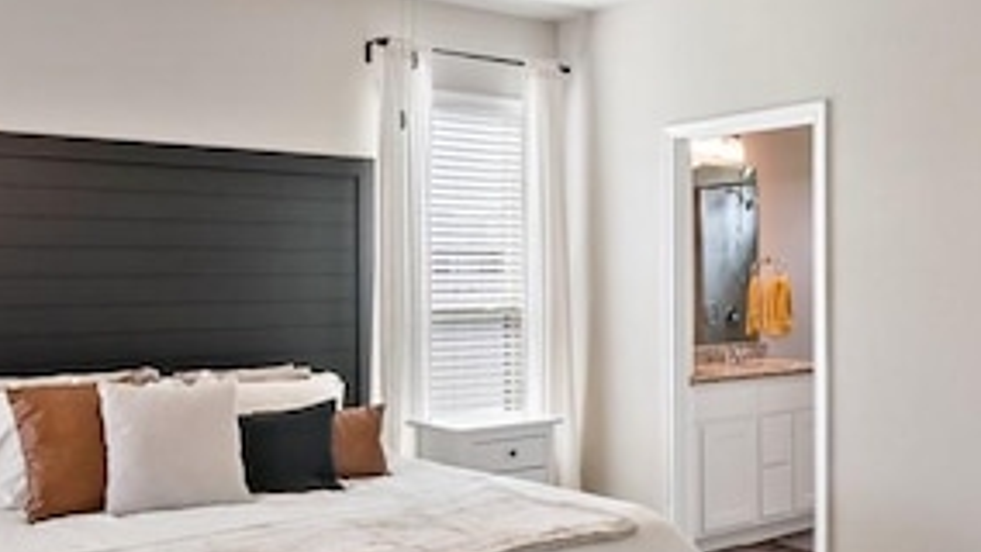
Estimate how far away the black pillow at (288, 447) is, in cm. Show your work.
Edges: (240, 447), (333, 447)
Physical span ≈ 29.4 cm
Span in pixels = 333 − 240 = 93 px
Focal length ≈ 1080 px
Distance from the camera = focal length × physical span ÷ span in pixels = 1080 × 29.4 ÷ 93 = 341.4 cm
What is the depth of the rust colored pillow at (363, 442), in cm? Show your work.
Edges: (360, 405), (360, 479)
Physical span ≈ 25.1 cm
Span in pixels = 479 − 405 = 74 px
Distance from the camera = focal length × physical span ÷ span in pixels = 1080 × 25.1 ÷ 74 = 366.3 cm
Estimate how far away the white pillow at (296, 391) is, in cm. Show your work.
Edges: (235, 398), (344, 388)
Physical span ≈ 38.0 cm
Span in pixels = √((344 − 235)² + (398 − 388)²) = 109 px
Distance from the camera = focal length × physical span ÷ span in pixels = 1080 × 38.0 ÷ 109 = 376.5 cm
